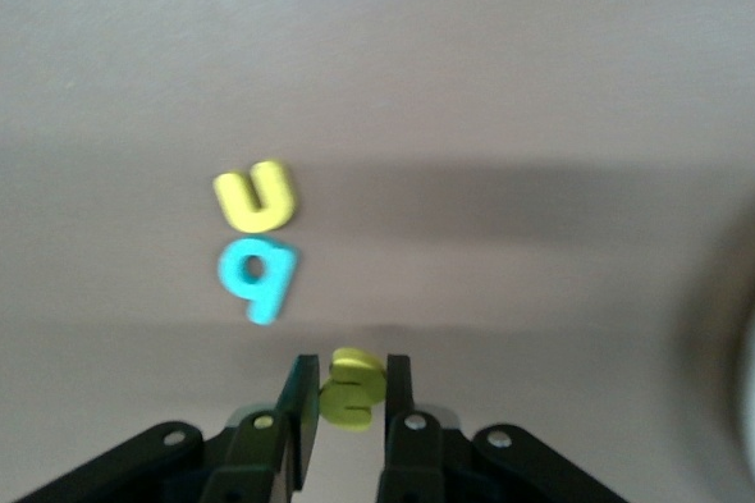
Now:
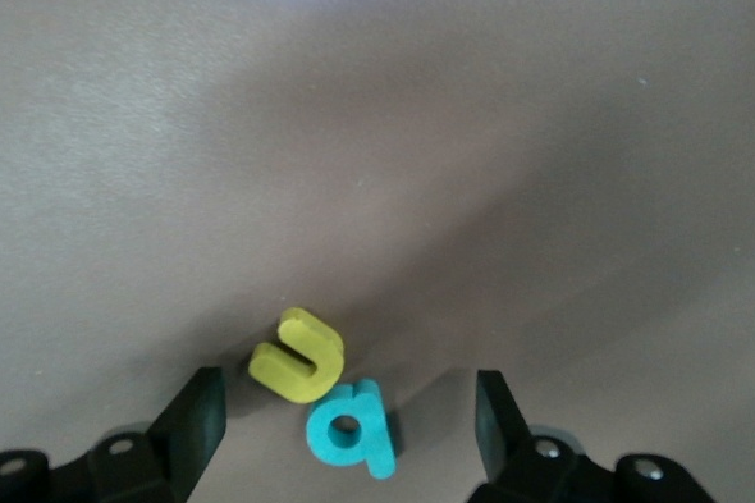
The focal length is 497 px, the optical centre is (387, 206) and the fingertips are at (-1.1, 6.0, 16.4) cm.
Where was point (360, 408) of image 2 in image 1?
[276, 259]
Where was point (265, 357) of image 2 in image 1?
[232, 180]
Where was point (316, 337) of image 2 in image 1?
[277, 187]
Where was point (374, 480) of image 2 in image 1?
[249, 320]
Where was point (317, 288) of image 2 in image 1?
[299, 156]
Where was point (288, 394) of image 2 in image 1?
[231, 216]
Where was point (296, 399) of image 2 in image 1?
[234, 223]
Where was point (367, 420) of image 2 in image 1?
[274, 272]
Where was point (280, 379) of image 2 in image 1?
[233, 202]
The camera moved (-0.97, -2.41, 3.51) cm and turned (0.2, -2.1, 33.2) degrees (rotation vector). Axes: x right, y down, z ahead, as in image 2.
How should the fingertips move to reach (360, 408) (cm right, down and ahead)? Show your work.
In image 1: (276, 259)
Lens distortion: small
Corrected for the turn = (276, 259) rotated by (-0.2, 2.1, -33.2) degrees = (341, 307)
Disparity in y = 307 - 408 = -101 px
Pixels from centre = 307 - 206 = 101 px
Depth = (focal length * move down - pixels from centre * move ahead) / disparity = (497 * (-2.41) - 101 * 3.51) / (-101) = (-1197.77 - 354.51) / (-101) = -1552.28 / (-101) = 15.4 cm
Right of the camera = (x - centre x) * depth / focal length = (360 - 387) * 15.4 / 497 = -0.8 cm
Down from the camera = (y - centre y) * depth / focal length = (408 - 206) * 15.4 / 497 = 6.3 cm
From the fingertips = (right, down, depth) - fingertips = (-0.8, 6.3, 15.4) - (-1.1, 6.0, 16.4) = (0.3, 0.3, -1.0) cm
If I closed now, would that point be between the fingertips? yes
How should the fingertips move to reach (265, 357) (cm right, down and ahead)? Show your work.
In image 1: (232, 180)
Lens distortion: small
Corrected for the turn = (232, 180) rotated by (-0.2, 2.1, -33.2) degrees = (262, 265)
Disparity in y = 265 - 357 = -92 px
Pixels from centre = 265 - 206 = 59 px
Depth = (focal length * move down - pixels from centre * move ahead) / disparity = (497 * (-2.41) - 59 * 3.51) / (-92) = (-1197.77 - 207.09) / (-92) = -1404.86 / (-92) = 15.3 cm
Right of the camera = (x - centre x) * depth / focal length = (265 - 387) * 15.3 / 497 = -3.8 cm
Down from the camera = (y - centre y) * depth / focal length = (357 - 206) * 15.3 / 497 = 4.6 cm
From the fingertips = (right, down, depth) - fingertips = (-3.8, 4.6, 15.3) - (-1.1, 6.0, 16.4) = (-2.7, -1.4, -1.1) cm
If I closed now, would that point be between the fingertips? maybe
